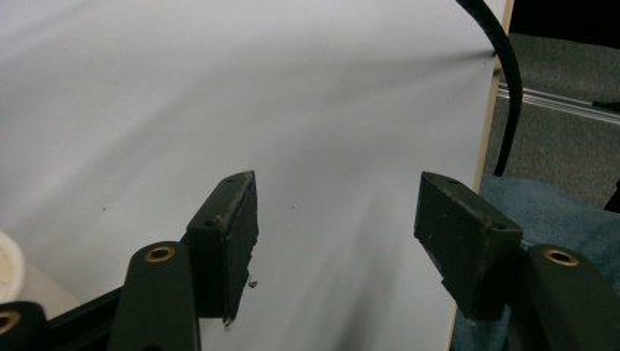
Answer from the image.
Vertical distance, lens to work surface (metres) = 0.139
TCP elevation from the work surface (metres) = 0.045
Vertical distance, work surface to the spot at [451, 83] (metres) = 0.000
